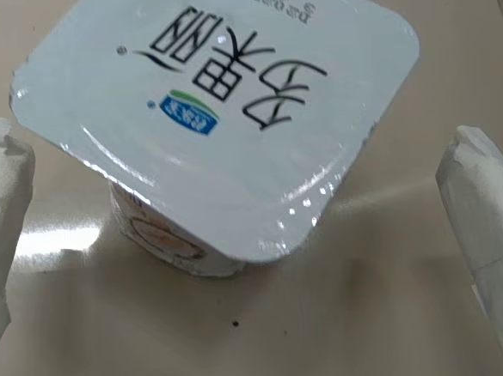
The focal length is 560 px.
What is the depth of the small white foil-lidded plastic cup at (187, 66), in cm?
11.0
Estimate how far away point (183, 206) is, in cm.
9.3
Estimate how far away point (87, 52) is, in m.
0.106
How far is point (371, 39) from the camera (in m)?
0.107
